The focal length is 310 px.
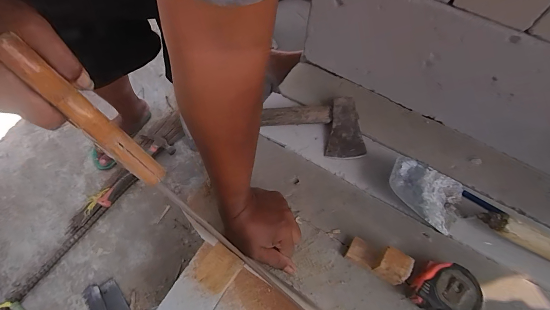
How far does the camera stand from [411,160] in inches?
20.29

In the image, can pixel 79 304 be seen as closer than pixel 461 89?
No

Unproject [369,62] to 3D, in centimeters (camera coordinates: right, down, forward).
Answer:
(17.1, -16.8, 58.5)

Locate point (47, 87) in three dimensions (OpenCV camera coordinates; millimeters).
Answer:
(-187, -55, 242)

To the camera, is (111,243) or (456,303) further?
(111,243)

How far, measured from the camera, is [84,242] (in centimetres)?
86.1

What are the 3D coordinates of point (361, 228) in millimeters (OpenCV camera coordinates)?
(137, 120, 503)

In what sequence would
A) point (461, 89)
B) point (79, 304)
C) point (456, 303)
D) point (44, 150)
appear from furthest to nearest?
point (44, 150) > point (79, 304) > point (461, 89) > point (456, 303)

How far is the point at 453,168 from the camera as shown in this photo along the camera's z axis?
1.891ft

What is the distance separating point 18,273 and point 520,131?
3.999ft

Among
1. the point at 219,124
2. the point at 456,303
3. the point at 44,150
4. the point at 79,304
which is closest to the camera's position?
the point at 219,124

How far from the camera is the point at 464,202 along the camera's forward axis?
0.527 meters

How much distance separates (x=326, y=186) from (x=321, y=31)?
11.41 inches

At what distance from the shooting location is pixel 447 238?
19.93 inches

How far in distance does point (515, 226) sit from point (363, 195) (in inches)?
8.40

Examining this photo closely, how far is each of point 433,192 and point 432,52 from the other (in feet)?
0.719

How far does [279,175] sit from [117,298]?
1.995 feet

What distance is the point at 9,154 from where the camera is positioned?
3.247ft

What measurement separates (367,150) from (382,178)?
0.063 metres

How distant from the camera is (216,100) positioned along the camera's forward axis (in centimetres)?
27.8

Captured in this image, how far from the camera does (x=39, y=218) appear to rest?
2.909 ft

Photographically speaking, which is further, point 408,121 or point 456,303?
point 408,121

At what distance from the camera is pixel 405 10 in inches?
18.94
